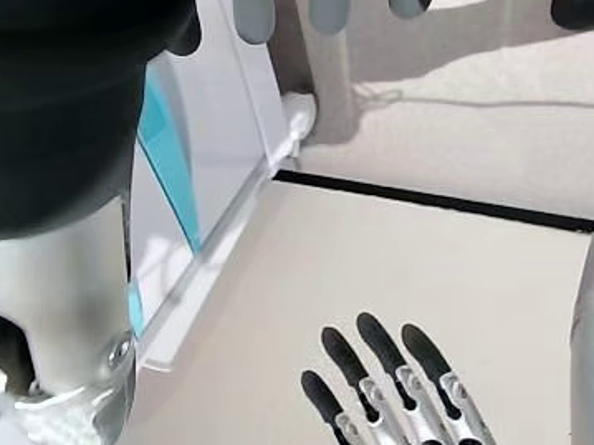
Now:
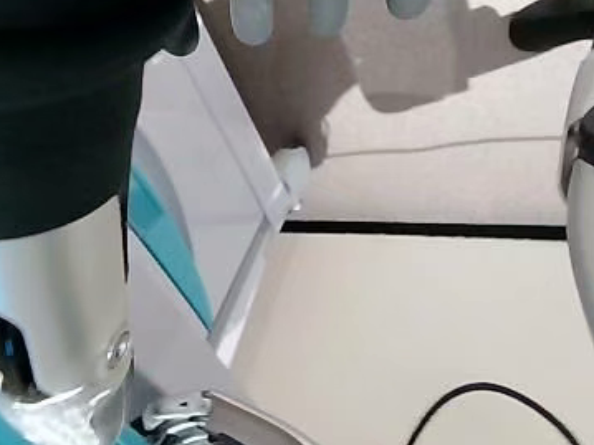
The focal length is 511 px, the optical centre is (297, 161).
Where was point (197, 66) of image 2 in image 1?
out of view
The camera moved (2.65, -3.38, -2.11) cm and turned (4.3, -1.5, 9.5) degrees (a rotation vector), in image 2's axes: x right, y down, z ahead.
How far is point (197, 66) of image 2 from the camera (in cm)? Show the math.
In image 1: out of view, so can't triangulate
Depth ≈ 69.0 cm
